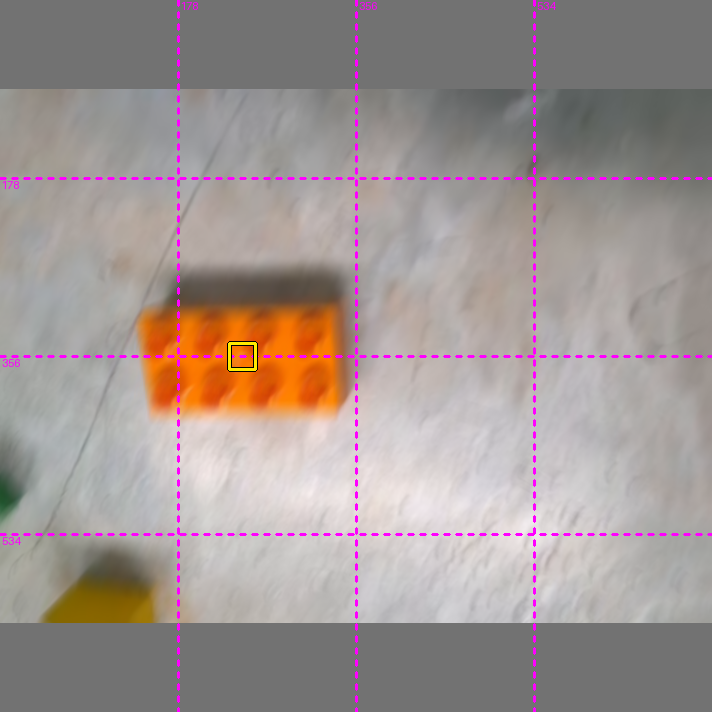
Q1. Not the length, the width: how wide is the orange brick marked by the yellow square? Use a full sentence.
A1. The orange brick marked by the yellow square has a width of 1.2 in.

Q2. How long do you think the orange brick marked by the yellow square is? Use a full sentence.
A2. Measured along its longest side, the orange brick marked by the yellow square is about 2.6 in.

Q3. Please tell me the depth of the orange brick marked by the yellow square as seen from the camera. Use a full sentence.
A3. Looking through the camera, the orange brick marked by the yellow square is about 7.9 in away.

